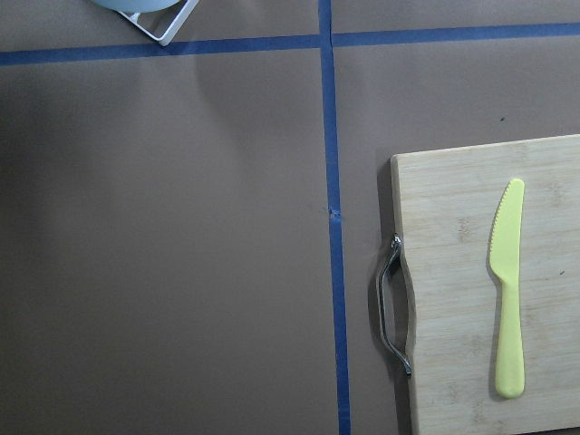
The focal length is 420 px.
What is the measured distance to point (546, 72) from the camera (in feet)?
1.091

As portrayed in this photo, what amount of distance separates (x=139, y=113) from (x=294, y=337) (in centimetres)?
21.6

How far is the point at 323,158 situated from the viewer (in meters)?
0.334

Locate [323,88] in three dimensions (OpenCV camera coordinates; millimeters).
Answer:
(26, -103, 329)

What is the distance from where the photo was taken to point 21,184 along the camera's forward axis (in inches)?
12.89

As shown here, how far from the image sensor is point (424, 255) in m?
0.331

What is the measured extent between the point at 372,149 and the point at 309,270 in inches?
4.30

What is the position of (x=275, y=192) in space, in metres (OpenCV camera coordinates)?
(-0.012, -0.022, 0.335)

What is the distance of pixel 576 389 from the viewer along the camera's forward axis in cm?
34.6

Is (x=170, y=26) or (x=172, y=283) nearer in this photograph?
(x=170, y=26)

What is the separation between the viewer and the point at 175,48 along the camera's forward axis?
12.72 inches

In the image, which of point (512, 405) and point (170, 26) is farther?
point (512, 405)

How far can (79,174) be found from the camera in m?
0.328

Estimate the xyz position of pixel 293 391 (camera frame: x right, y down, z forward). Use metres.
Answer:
(0.002, 0.142, 0.349)

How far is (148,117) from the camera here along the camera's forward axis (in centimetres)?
32.7

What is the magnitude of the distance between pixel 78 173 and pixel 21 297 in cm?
11.0

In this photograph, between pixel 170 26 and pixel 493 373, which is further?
pixel 493 373

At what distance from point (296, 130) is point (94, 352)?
0.790ft

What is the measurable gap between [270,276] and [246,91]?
14.8 centimetres

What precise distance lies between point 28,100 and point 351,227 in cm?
26.9

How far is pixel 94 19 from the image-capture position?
319 millimetres
